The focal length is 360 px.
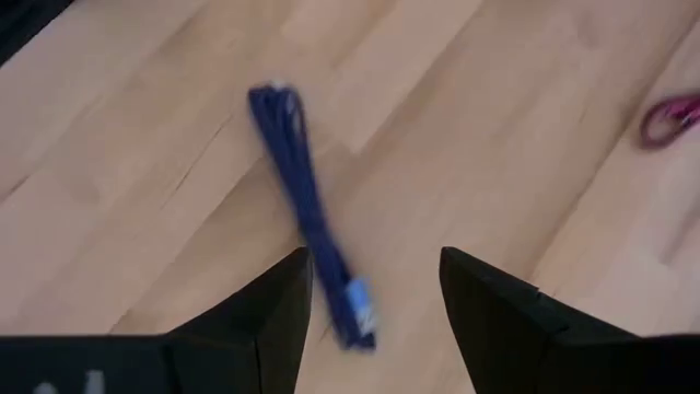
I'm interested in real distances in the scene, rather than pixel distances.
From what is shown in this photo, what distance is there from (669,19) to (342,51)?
10.15 inches

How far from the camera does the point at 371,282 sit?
0.715 ft

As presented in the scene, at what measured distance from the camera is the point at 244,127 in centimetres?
21.8

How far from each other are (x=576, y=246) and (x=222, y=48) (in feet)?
0.879

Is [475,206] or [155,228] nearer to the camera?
[155,228]

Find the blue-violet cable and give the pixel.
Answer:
(308, 234)

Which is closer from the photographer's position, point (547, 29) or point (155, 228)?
point (155, 228)

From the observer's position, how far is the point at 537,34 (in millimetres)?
254

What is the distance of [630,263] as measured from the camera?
244mm

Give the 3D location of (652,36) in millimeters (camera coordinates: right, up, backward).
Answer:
(232, 124, -267)

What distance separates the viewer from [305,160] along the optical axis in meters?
0.215

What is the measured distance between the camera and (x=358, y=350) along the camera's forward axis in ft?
0.697

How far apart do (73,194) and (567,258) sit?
31.0 cm

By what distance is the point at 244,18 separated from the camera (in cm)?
22.6

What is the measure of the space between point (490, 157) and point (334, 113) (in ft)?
0.357

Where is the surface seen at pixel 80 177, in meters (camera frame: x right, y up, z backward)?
(-0.154, 0.013, -0.202)

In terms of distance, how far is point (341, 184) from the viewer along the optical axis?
0.729 ft

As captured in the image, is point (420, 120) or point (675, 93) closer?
point (420, 120)
